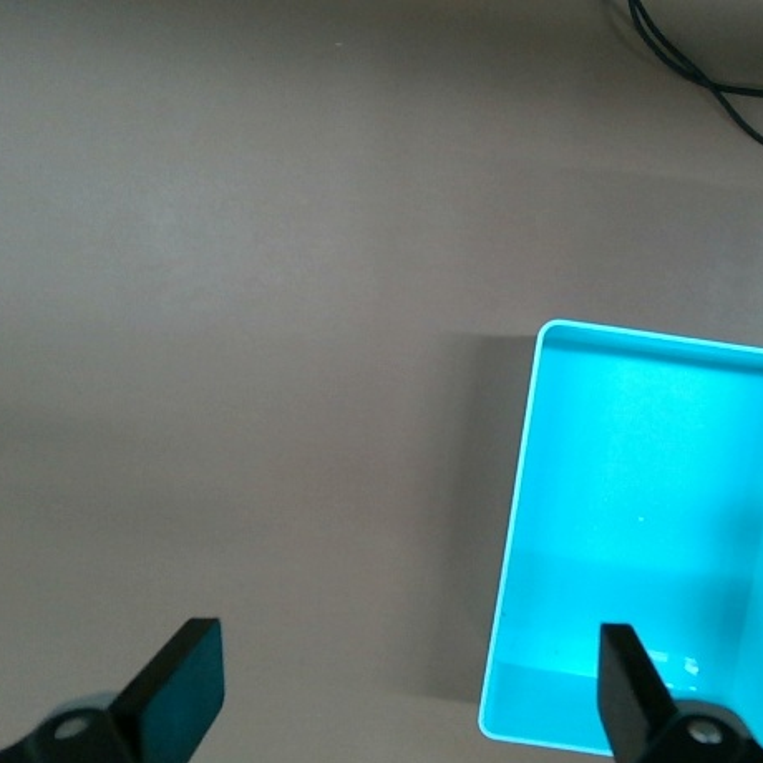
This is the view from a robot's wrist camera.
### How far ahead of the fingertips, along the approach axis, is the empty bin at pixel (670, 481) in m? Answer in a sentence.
The forward distance from the fingertips along the tool axis to the empty bin at pixel (670, 481) is 0.380 meters.

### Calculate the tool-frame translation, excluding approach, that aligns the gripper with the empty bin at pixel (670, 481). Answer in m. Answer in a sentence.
It's 0.196 meters right and 0.054 meters down in the gripper's frame.

